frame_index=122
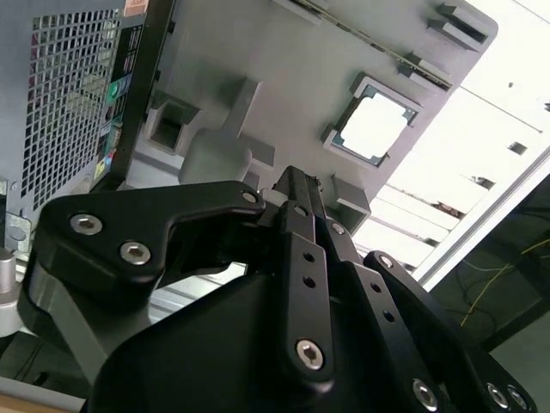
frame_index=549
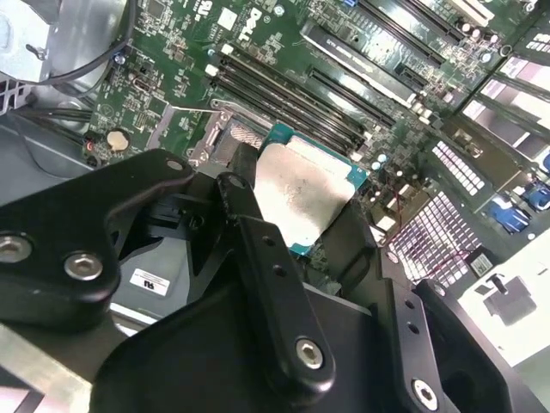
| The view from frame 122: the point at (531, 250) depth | 1.359 m |
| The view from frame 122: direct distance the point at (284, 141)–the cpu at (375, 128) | 0.076 m |
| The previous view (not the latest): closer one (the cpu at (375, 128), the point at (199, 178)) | The point at (199, 178) |
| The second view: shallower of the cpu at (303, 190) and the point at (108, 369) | The point at (108, 369) |
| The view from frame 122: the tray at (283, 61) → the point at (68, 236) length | 0.235 m |
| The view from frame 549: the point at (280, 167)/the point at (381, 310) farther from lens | The point at (280, 167) |
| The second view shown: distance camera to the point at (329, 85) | 0.297 m |
